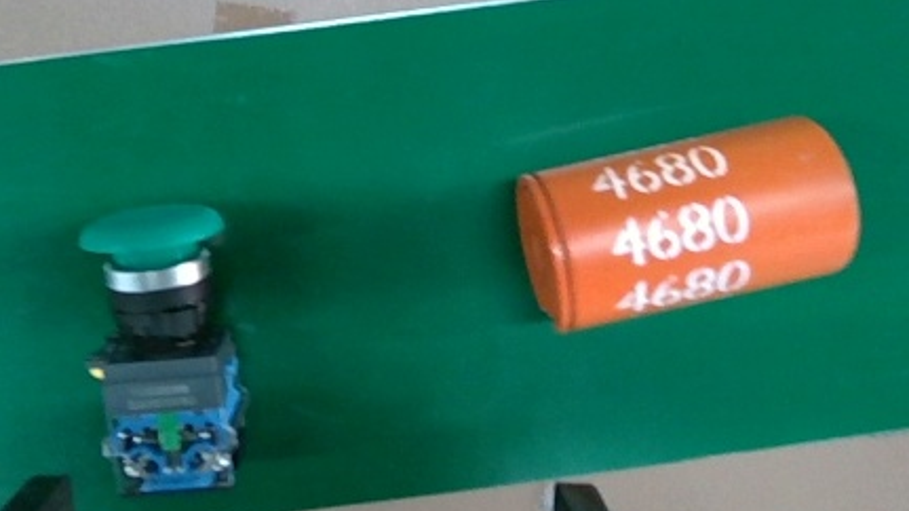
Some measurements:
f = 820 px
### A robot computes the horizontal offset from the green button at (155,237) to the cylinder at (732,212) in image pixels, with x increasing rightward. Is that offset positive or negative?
positive

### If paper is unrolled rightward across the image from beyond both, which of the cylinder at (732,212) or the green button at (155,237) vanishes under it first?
the green button

